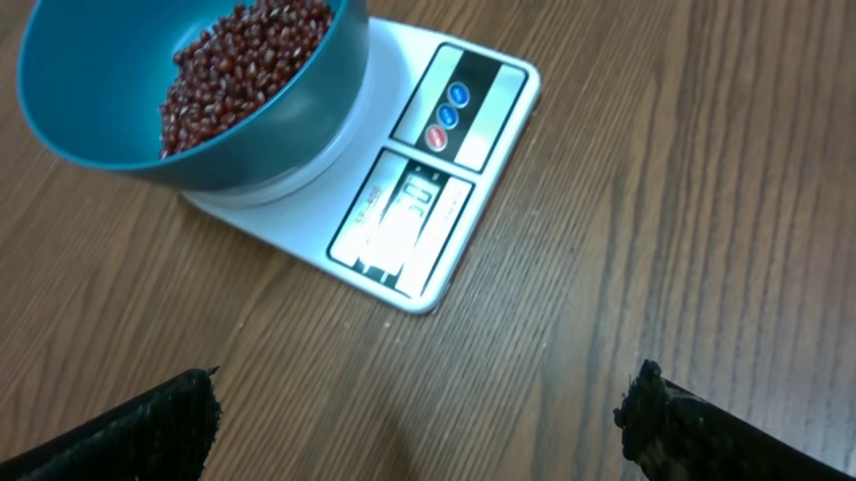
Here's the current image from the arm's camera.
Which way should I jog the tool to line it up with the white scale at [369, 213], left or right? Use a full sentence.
Relative to my fingers, the white scale at [369, 213] is on my left.
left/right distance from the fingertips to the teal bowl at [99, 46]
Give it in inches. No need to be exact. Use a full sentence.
Taken left-right from the claw, the teal bowl at [99, 46] is located 7 in left.
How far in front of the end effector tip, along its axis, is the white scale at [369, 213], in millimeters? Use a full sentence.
Counting only the direction the gripper points, the white scale at [369, 213] is ahead of the jaw tips by 142 mm.
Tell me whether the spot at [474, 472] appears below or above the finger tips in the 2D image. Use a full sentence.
The spot at [474, 472] appears below the finger tips in the 2D image.
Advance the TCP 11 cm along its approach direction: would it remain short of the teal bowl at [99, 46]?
Yes.
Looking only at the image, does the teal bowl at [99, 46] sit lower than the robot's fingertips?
No.
